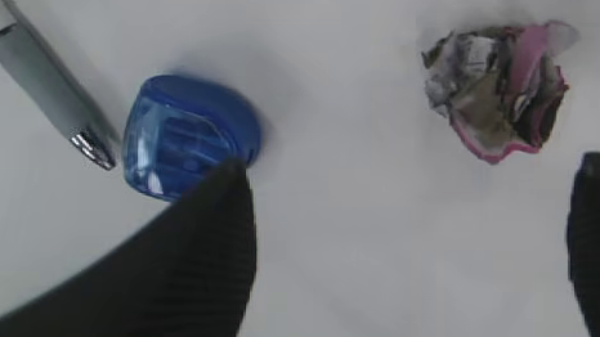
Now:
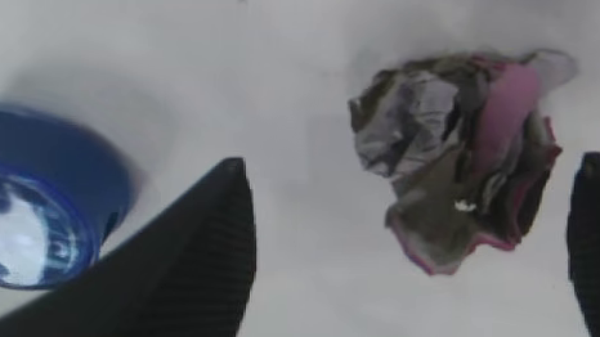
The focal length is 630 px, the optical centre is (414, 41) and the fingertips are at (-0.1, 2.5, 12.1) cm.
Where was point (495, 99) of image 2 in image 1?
[520, 47]
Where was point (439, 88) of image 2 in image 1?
[482, 42]
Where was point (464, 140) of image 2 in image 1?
[500, 69]
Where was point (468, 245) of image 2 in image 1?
[504, 143]
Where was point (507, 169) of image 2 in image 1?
[531, 93]
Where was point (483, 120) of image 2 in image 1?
[513, 65]
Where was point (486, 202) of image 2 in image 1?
[516, 114]
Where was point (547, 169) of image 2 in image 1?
[559, 96]
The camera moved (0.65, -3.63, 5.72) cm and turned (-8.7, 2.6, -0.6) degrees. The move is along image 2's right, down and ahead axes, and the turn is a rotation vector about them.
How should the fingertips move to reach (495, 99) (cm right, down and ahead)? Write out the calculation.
In image 1: (520, 47)
Lens distortion: small
Without the rotation = (520, 47) rotated by (8.7, -2.6, 0.6) degrees = (492, -48)
Shift in y = -48 − 99 = -147 px
Pixels from centre = -48 − 41 = -89 px
Depth = (focal length × move down − pixels from centre × move ahead) ÷ shift = (630 × (-3.63) − (-89) × 5.72) ÷ (-147) = (-2286.9 − (-509.08)) ÷ (-147) = -1777.82 ÷ (-147) = 12.1 cm
Right of the camera = (x − centre x) × depth ÷ focal length = (495 − 414) × 12.1 ÷ 630 = 1.6 cm
Down from the camera = (y − centre y) × depth ÷ focal length = (99 − 41) × 12.1 ÷ 630 = 1.1 cm
From the fingertips = (right, down, depth) − fingertips = (1.6, 1.1, 12.1) − (-0.1, 2.5, 12.1) = (1.7, -1.4, 0.0) cm
If I closed now, would that point be between the fingertips? maybe
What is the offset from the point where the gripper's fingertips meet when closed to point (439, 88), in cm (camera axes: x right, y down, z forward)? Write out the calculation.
In image 1: (482, 42)
Lens distortion: small
Without the rotation = (482, 42) rotated by (8.7, -2.6, 0.6) degrees = (454, -54)
Shift in y = -54 − 88 = -142 px
Pixels from centre = -54 − 41 = -95 px
Depth = (focal length × move down − pixels from centre × move ahead) ÷ shift = (630 × (-3.63) − (-95) × 5.72) ÷ (-142) = (-2286.9 − (-543.4)) ÷ (-142) = -1743.5 ÷ (-142) = 12.3 cm
Right of the camera = (x − centre x) × depth ÷ focal length = (439 − 414) × 12.3 ÷ 630 = 0.5 cm
Down from the camera = (y − centre y) × depth ÷ focal length = (88 − 41) × 12.3 ÷ 630 = 0.9 cm
From the fingertips = (right, down, depth) − fingertips = (0.5, 0.9, 12.3) − (-0.1, 2.5, 12.1) = (0.6, -1.6, 0.2) cm
If I closed now, would that point be between the fingertips? maybe
